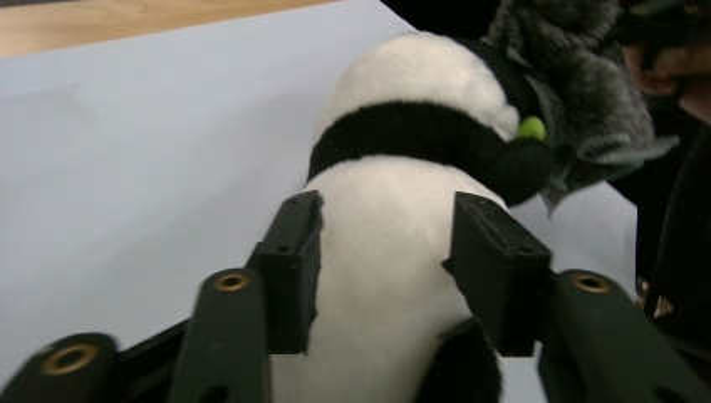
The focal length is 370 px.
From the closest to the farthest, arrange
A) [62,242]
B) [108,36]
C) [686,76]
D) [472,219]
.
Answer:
1. [472,219]
2. [62,242]
3. [686,76]
4. [108,36]

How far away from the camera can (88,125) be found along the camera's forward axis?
0.231m

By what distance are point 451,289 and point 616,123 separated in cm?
14.8

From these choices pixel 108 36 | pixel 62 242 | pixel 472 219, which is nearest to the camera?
pixel 472 219

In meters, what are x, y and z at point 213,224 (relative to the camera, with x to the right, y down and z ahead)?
(-0.089, 0.014, 0.227)

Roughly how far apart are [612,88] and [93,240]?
29.1 centimetres

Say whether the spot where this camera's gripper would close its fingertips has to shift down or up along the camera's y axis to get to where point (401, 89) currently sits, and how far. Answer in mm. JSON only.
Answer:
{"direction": "up", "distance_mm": 62}

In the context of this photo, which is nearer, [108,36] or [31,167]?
[31,167]

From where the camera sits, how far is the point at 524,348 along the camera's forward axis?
0.073 metres

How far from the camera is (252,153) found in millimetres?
274

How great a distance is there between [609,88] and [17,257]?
0.314 meters

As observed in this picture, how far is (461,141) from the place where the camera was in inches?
6.70

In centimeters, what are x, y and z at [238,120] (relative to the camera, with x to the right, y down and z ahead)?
(-9.3, -6.5, 28.8)

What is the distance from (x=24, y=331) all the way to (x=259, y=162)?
6.31 inches

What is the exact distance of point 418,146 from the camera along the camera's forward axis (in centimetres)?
17.0

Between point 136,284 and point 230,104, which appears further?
point 230,104

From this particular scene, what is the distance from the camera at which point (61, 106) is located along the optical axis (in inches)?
9.11

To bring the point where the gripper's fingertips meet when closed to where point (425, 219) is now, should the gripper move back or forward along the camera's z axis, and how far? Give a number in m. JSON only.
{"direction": "forward", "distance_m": 0.022}

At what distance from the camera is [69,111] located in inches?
9.11

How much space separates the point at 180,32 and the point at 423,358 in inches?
13.14

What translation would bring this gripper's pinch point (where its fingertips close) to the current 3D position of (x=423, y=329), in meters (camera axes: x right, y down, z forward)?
(0.015, 0.038, 0.016)

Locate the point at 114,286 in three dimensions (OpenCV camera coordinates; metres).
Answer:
(-0.123, 0.043, 0.185)

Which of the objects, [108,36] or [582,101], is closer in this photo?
[582,101]

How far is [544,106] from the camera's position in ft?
0.678

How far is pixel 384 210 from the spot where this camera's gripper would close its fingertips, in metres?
0.024

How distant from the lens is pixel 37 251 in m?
0.180

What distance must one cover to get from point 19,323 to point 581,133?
29.8cm
